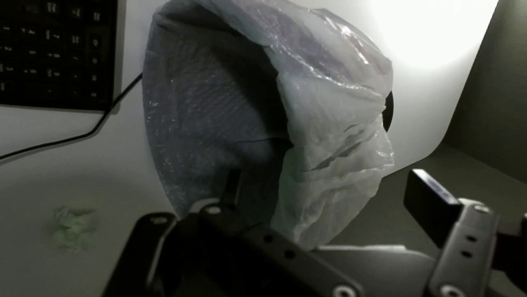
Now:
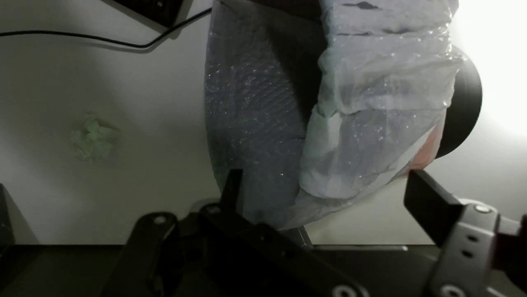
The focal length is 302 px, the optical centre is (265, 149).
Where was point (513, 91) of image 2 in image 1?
[418, 38]
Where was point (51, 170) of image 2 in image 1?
[43, 269]
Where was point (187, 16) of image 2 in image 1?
[121, 89]
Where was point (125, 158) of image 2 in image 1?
[109, 229]
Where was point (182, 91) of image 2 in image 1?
[141, 154]
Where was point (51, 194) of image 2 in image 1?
[52, 287]
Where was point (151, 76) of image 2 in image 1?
[107, 154]
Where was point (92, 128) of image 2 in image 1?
[71, 223]
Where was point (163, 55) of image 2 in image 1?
[111, 132]
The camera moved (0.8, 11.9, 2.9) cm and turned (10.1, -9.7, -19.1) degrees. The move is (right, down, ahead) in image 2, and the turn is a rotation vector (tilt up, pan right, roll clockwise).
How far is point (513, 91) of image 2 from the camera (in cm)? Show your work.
Match in image 1: (418, 38)
Lens distortion: small
With the camera's turn undone = (418, 38) rotated by (-10.1, 9.7, 19.1) degrees = (504, 154)
Disparity in y = 154 - 91 = 63 px
Pixels from centre = 154 - 149 = 5 px
Depth = (focal length × move down - pixels from centre × move ahead) / disparity = (302 × 11.9 - 5 × 2.9) / 63 = (3593.8 - 14.5) / 63 = 3579.3 / 63 = 56.8 cm
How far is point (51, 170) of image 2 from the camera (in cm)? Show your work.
Match in image 1: (43, 269)
Lens distortion: small
With the camera's turn undone = (43, 269) rotated by (-10.1, 9.7, 19.1) degrees = (69, 247)
Disparity in y = 247 - 170 = 77 px
Pixels from centre = 247 - 149 = 98 px
Depth = (focal length × move down - pixels from centre × move ahead) / disparity = (302 × 11.9 - 98 × 2.9) / 77 = (3593.8 - 284.2) / 77 = 3309.6 / 77 = 43.0 cm
